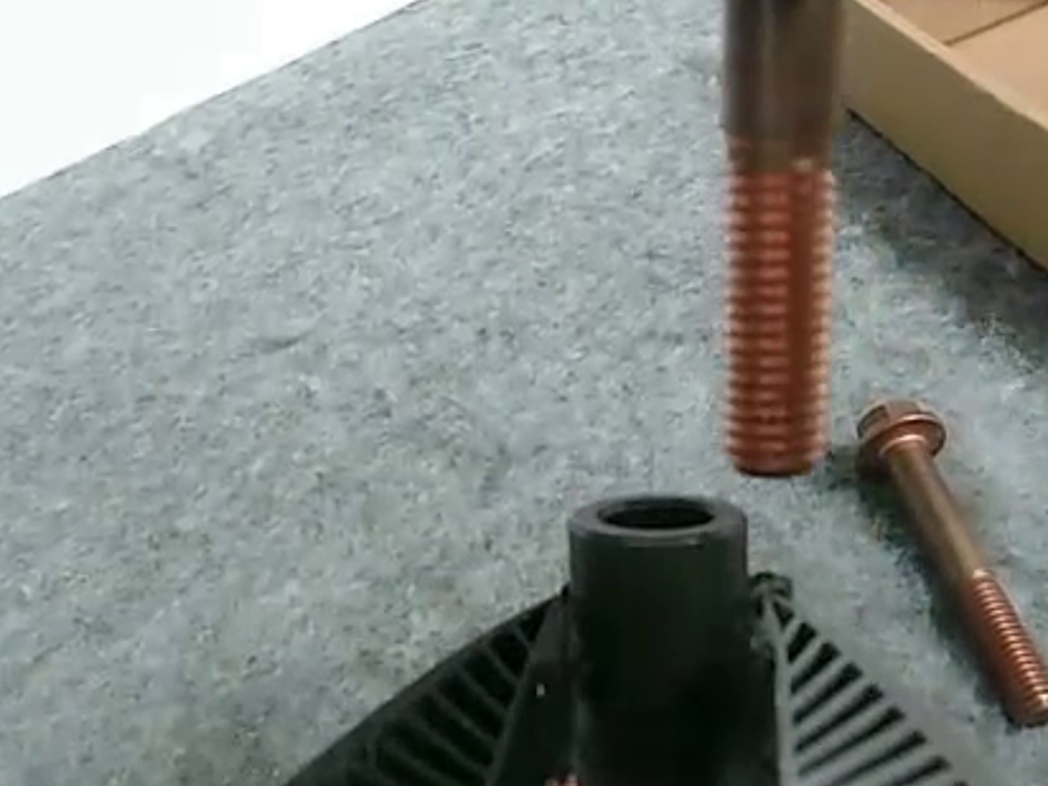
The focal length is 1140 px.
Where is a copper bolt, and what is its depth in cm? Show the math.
Pixel: (901, 436)
Edges: (881, 402), (1042, 723)
Span in the image = sqrt((1042 - 881)^2 + (723 - 402)^2) = 359 px
Physical span: about 7.3 cm
Distance from the camera = focal length * physical span / span in the image = 1140 * 7.3 / 359 = 23.2 cm
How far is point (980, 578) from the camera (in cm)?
21.8
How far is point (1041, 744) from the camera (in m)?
0.202
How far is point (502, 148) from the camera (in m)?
0.371
